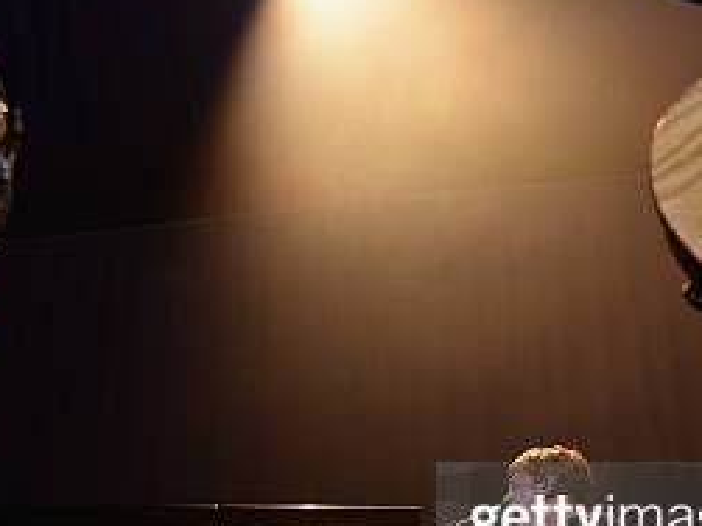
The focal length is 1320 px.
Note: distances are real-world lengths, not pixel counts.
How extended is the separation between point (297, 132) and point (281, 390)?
4.99ft

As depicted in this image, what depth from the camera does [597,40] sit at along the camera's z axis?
708cm

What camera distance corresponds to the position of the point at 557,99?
7.44m

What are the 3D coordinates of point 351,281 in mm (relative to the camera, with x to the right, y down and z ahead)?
(-2, 113, 8039)

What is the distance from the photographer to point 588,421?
745 cm

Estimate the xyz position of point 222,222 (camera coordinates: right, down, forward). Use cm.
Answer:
(-81, -25, 830)

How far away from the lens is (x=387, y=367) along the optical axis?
777cm

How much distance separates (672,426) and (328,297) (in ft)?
7.05

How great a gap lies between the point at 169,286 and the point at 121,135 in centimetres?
108

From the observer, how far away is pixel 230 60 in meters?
7.23

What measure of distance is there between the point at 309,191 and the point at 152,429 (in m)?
1.72

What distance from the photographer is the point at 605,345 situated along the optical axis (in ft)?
24.9

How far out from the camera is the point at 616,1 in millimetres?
6879

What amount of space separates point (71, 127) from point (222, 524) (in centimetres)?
473

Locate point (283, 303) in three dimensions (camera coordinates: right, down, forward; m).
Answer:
(-0.41, 0.25, 8.09)

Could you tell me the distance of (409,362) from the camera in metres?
7.76

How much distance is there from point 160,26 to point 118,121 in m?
0.71

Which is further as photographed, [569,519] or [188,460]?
[188,460]

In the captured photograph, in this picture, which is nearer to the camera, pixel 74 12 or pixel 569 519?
pixel 569 519

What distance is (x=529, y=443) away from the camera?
24.4 ft
